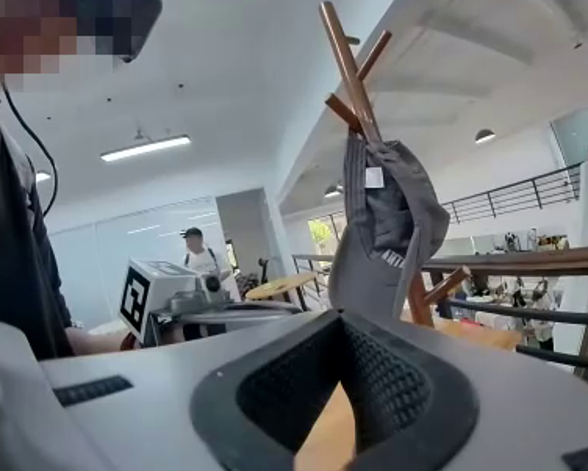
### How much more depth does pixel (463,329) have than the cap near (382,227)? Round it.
0.5 meters.

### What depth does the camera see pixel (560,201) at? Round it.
3.3 meters.

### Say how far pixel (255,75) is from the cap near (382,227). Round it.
3.6 meters.

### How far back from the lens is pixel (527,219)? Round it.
4.4 meters.

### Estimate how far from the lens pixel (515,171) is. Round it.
4.4 meters.

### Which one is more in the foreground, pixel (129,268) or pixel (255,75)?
Pixel (129,268).

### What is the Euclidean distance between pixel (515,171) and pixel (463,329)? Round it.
6.6 meters.

